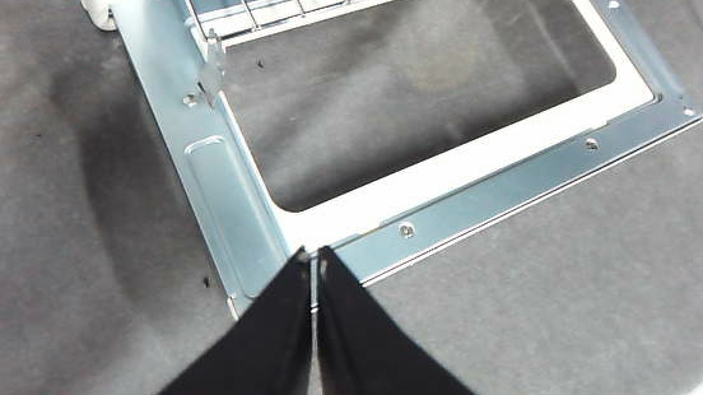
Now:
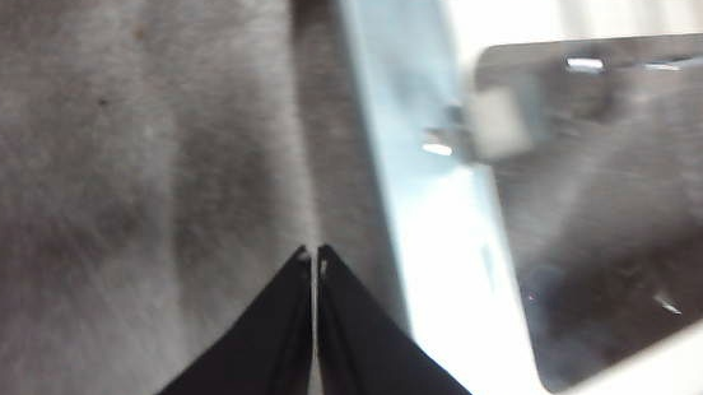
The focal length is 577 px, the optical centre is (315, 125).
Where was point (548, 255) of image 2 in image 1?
[342, 159]
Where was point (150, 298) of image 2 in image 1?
[77, 221]
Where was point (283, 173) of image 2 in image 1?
[145, 147]
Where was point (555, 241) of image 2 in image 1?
[348, 150]
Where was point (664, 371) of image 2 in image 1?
[379, 192]
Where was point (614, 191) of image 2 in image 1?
[394, 111]
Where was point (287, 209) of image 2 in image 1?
[150, 165]
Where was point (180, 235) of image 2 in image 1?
[88, 188]
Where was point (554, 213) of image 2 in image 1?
[344, 133]
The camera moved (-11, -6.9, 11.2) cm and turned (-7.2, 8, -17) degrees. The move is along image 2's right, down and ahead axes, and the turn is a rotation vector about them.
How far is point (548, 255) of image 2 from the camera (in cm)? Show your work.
Match in image 1: (342, 159)
Lens distortion: small
Without the rotation = (342, 159) rotated by (7.2, -8, 17) degrees = (262, 82)
Shift in x = 262 - 548 = -286 px
Pixels from centre = 262 - 315 = -53 px
Depth = (focal length * move right - pixels from centre * move ahead) / shift = (577 * (-11) - (-53) * 11.2) / (-286) = (-6347 - (-593.6)) / (-286) = -5753.4 / (-286) = 20.1 cm
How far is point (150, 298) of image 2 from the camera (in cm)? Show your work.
Match in image 1: (77, 221)
Lens distortion: small
Without the rotation = (77, 221) rotated by (7.2, -8, 17) degrees = (-30, 62)
Shift in y = 62 - 298 = -236 px
Pixels from centre = 62 - 125 = -63 px
Depth = (focal length * move down - pixels from centre * move ahead) / shift = (577 * (-6.9) - (-63) * 11.2) / (-236) = (-3981.3 - (-705.6)) / (-236) = -3275.7 / (-236) = 13.9 cm
